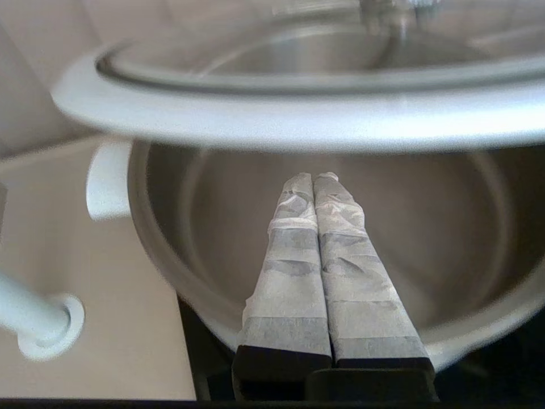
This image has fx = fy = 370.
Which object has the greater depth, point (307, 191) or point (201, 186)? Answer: point (201, 186)
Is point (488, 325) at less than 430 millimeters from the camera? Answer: yes
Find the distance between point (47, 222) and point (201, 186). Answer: 172 millimeters
